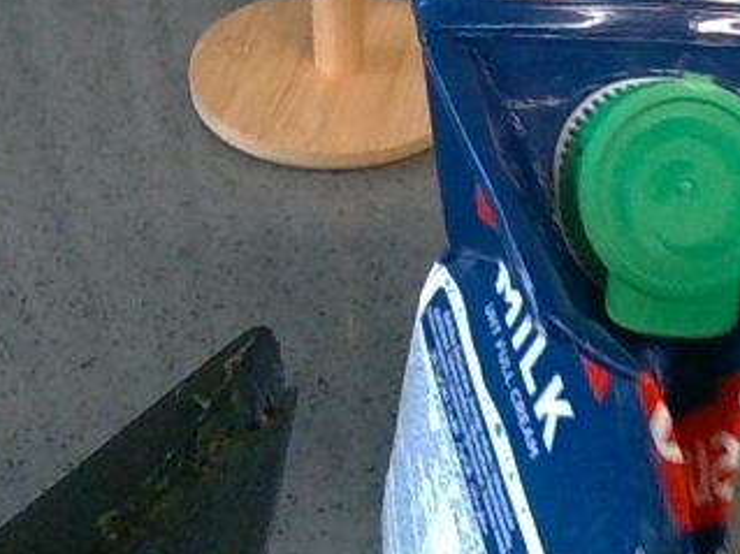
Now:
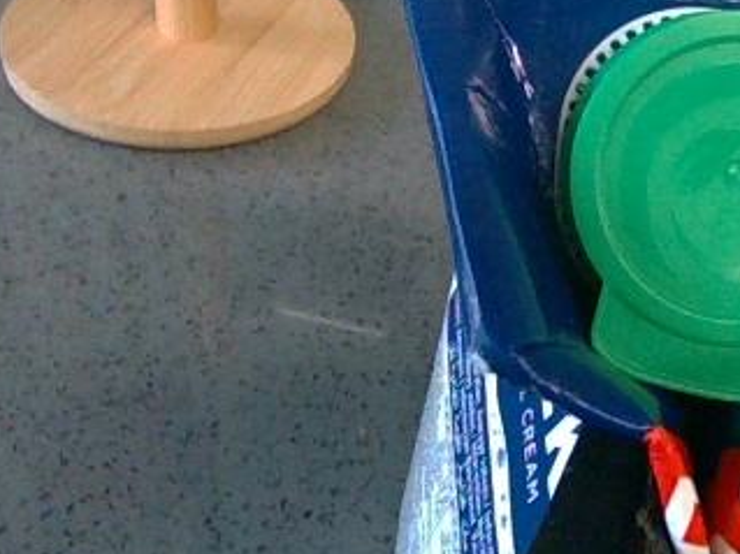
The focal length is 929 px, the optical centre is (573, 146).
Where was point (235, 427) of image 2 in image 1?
hidden
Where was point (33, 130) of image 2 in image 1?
[247, 169]
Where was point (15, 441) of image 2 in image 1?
[354, 407]
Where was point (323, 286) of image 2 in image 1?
hidden
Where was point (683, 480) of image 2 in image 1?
on the gripper
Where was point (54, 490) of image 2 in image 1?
hidden
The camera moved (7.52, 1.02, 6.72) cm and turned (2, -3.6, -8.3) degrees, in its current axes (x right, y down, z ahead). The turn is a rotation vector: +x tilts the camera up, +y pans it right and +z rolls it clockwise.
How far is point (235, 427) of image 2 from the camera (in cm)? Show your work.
Same point in image 1: hidden, so can't triangulate
Estimated depth ≈ 24.4 cm
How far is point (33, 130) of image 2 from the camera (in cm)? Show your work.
Same point in image 1: (247, 169)
Lens distortion: small
Corrected for the turn = (247, 169) rotated by (-2, 3.6, 8.3) degrees = (309, 158)
Disparity in x = 309 − 33 = 276 px
Pixels from centre = 309 − 573 = -264 px
Depth = (focal length × move right − pixels from centre × move ahead) ÷ disparity = (929 × 7.52 − (-264) × 6.72) ÷ 276 = (6986.08 − (-1774.08)) ÷ 276 = 8760.16 ÷ 276 = 31.7 cm
